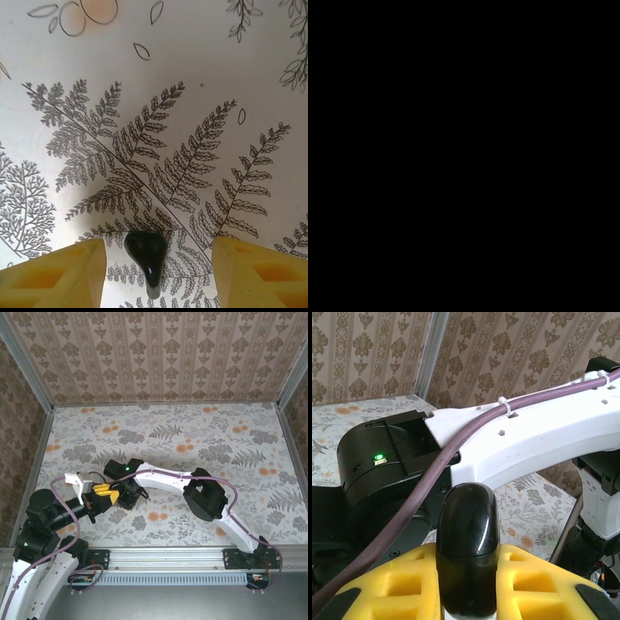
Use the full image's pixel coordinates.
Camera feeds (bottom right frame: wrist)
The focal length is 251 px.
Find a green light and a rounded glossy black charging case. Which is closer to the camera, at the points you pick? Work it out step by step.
Green light: at (379, 458), depth ≈ 14.8 cm
Rounded glossy black charging case: at (467, 531), depth ≈ 7.5 cm
Compare the depths: 7.5 < 14.8
Closer to the camera: rounded glossy black charging case
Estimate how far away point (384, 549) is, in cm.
11.5
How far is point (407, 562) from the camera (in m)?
0.07
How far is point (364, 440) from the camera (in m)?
0.16
